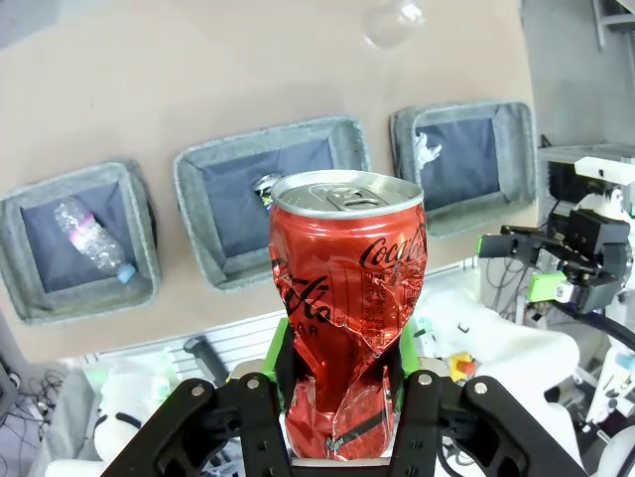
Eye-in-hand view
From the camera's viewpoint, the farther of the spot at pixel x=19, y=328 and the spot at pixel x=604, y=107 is the spot at pixel x=604, y=107.
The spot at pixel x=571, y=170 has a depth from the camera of 154.1 centimeters.
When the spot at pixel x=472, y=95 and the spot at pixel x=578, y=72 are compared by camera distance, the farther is the spot at pixel x=578, y=72.
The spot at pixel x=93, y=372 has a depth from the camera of 71.5 centimeters.
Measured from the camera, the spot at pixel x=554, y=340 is 57.4 centimeters away.
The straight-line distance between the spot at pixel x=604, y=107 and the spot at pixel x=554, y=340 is 246.7 centimeters.
